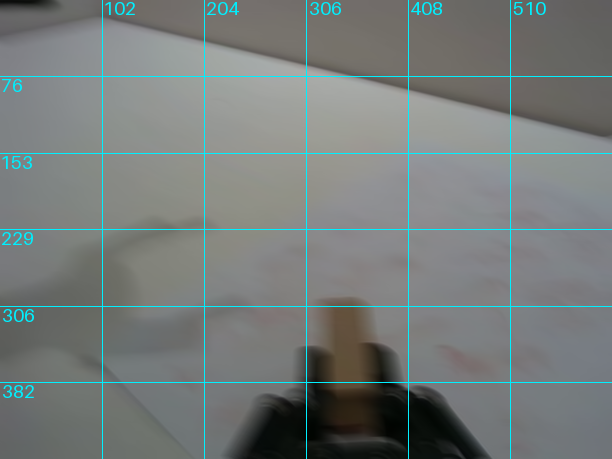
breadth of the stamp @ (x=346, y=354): 2 cm
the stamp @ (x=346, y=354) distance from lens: 17 cm
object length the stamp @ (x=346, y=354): 5 cm
